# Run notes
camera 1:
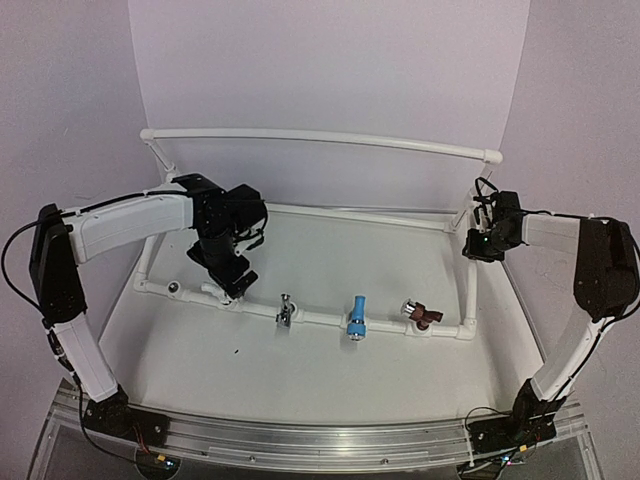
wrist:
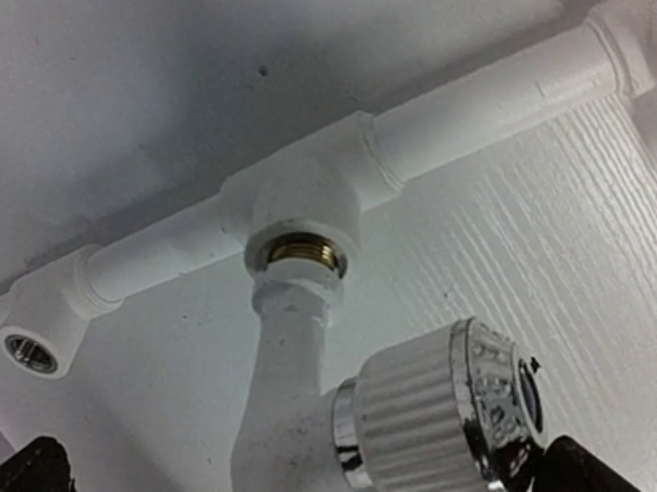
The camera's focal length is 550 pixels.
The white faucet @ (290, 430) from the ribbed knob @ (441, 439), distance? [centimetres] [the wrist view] roughly 3.5cm
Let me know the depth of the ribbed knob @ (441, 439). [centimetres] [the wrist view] It's roughly 9.0cm from the lens.
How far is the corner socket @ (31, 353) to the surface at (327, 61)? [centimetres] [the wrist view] It's about 18.7cm.
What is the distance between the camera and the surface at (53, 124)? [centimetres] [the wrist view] Maybe 24.2cm.
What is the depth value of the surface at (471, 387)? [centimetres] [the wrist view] The surface at (471, 387) sits about 9.1cm away.
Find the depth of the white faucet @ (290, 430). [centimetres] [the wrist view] Somewhere near 11.2cm.
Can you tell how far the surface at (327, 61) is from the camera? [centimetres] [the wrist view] It's 20.1cm away.
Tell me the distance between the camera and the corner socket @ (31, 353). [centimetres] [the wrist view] Roughly 22.8cm from the viewpoint.
